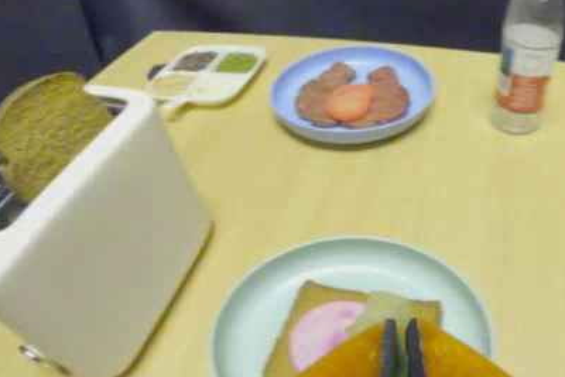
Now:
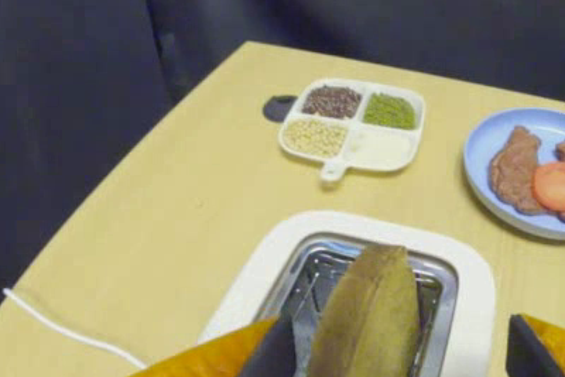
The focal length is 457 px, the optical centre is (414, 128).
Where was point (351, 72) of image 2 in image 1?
[221, 40]
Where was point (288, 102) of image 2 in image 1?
[164, 66]
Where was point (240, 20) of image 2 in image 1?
[155, 16]
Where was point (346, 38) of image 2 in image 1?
[234, 19]
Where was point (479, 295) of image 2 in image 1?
[131, 116]
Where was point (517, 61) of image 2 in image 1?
[374, 20]
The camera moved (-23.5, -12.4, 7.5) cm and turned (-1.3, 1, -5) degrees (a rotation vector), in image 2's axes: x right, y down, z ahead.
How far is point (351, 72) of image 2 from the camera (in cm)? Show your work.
Match in image 1: (221, 40)
Lens distortion: too large to triangulate
Estimated depth ≈ 63.9 cm
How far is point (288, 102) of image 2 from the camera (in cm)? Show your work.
Match in image 1: (164, 66)
Lens distortion: too large to triangulate
Estimated depth ≈ 55.9 cm
